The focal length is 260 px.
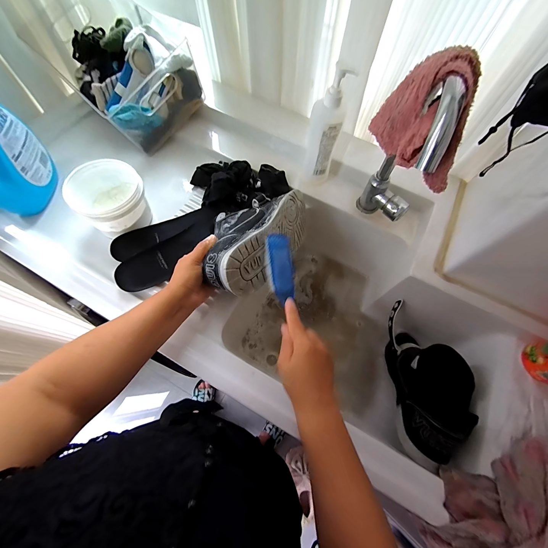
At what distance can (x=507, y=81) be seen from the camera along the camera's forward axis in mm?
417

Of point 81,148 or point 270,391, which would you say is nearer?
point 270,391

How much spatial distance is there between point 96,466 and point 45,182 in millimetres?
585

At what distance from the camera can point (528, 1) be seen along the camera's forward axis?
38.9 cm

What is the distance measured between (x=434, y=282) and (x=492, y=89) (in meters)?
0.346

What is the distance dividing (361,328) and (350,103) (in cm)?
49.2

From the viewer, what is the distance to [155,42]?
0.541m

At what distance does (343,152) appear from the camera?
0.681m

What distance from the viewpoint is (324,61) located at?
1.721 feet

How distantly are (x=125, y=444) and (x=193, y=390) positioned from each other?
108.7cm

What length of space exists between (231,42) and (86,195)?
0.467 m

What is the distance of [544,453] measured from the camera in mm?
366

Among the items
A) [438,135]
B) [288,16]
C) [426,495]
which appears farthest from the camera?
[288,16]

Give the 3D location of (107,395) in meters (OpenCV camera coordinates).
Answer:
(-0.215, 0.157, 0.336)

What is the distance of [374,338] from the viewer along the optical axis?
0.613 m

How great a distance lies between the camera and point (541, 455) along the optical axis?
0.365m

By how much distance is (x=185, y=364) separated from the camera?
426 millimetres

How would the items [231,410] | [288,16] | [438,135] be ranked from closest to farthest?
[438,135] → [288,16] → [231,410]

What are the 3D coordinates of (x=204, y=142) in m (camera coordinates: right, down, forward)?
(-0.192, -0.363, 0.721)

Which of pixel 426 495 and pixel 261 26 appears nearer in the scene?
pixel 426 495

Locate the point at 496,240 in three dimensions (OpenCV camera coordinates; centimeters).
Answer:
(32.5, -4.9, 38.1)

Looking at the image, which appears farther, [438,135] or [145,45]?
[145,45]

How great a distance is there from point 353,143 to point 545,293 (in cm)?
50.0
